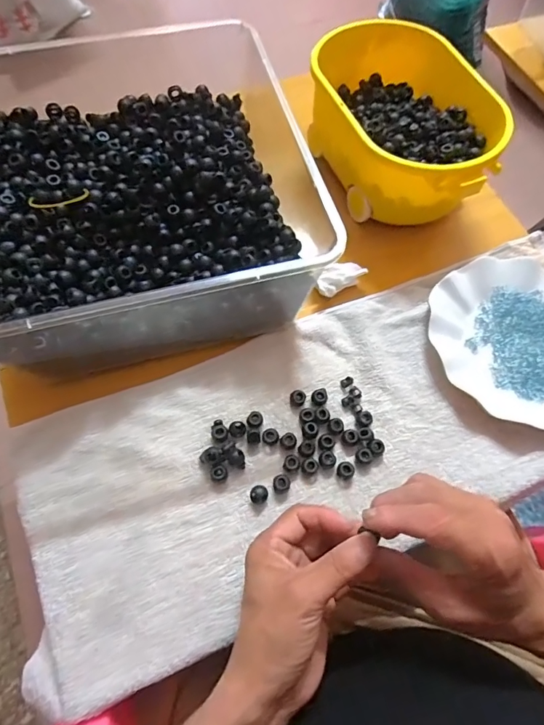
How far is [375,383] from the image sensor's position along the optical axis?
0.421 metres

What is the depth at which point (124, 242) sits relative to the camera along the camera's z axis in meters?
0.422

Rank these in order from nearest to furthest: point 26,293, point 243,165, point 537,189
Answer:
point 26,293, point 243,165, point 537,189

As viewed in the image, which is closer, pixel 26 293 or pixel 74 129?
pixel 26 293

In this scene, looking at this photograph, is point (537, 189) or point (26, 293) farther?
point (537, 189)

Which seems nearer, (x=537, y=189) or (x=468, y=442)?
(x=468, y=442)

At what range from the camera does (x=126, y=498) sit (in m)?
0.373

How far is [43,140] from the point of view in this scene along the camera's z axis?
432 millimetres

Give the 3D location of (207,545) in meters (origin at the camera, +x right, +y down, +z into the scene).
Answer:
(-0.054, 0.153, 0.361)

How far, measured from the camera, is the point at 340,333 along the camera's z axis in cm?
44.1

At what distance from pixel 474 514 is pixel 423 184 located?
1.028ft

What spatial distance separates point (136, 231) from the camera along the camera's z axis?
0.426 metres

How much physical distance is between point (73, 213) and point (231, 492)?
0.965 feet

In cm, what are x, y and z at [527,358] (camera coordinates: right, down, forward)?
(25.3, -0.4, 42.7)

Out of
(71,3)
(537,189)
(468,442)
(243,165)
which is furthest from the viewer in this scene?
(71,3)

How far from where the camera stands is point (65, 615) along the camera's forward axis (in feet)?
1.093

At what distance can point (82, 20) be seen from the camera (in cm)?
148.1

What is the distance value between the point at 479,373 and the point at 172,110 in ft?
1.351

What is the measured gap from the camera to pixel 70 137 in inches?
17.12

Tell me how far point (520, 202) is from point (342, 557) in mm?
1456

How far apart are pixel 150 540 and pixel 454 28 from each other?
5.235 ft

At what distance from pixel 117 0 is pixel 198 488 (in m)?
1.992

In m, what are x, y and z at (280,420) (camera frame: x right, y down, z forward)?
(0.008, 0.054, 0.405)
